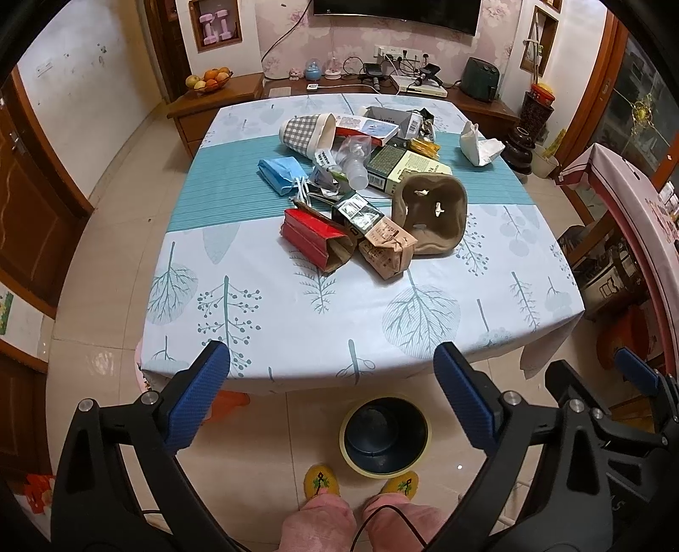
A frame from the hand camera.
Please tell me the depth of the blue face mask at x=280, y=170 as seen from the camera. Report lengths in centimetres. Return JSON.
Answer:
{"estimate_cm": 38.0}
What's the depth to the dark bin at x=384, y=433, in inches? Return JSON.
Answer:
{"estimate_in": 28.0}
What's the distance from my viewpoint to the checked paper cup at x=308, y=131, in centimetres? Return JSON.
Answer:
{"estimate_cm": 39.6}
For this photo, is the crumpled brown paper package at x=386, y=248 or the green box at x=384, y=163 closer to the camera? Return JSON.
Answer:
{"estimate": "crumpled brown paper package"}
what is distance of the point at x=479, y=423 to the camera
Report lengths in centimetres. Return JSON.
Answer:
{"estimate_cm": 6.8}
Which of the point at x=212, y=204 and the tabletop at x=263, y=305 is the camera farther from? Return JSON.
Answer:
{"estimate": "point at x=212, y=204"}
